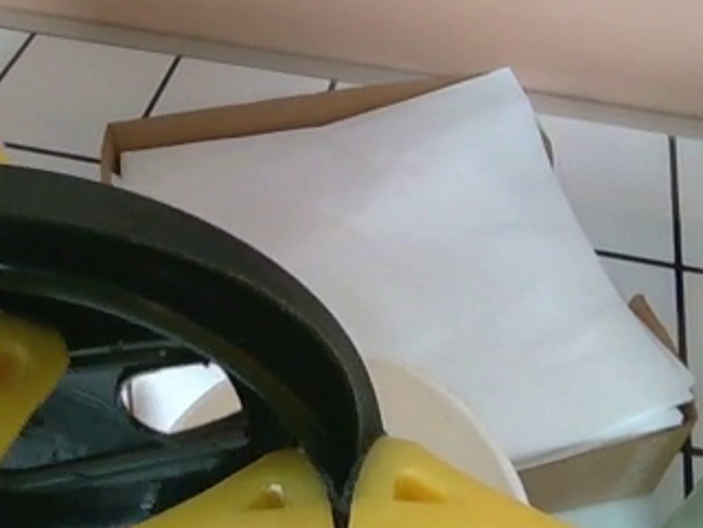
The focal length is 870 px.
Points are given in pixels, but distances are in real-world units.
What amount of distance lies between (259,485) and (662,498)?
0.321 metres

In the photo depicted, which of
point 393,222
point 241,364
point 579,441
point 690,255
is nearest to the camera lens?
point 241,364

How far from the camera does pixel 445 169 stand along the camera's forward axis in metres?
0.402

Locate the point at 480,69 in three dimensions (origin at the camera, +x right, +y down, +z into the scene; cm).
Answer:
(8.1, -12.2, 53.5)

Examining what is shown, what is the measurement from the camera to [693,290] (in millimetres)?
431

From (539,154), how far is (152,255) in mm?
360

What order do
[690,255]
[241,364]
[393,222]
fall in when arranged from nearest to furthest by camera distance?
[241,364] → [393,222] → [690,255]

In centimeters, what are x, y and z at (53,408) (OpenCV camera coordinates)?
(-3.8, 1.8, 11.0)

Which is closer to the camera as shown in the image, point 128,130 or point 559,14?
point 128,130

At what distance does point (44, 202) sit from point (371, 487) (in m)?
0.039

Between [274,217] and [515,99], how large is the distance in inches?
5.26

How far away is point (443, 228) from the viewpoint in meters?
0.387

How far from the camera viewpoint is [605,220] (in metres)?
0.458

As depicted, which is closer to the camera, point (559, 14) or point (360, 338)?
point (360, 338)

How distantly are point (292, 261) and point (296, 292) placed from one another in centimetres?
29.4

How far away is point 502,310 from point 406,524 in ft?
0.968

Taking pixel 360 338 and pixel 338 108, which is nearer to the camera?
pixel 360 338

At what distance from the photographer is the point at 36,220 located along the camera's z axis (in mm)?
68

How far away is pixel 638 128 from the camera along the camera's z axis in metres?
0.509

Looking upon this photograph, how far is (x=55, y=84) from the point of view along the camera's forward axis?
0.511 meters

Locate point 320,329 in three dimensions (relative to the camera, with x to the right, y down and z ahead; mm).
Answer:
(-3, 6, 81)

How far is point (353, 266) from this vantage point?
374 millimetres

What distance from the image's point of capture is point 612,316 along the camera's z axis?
35.9cm
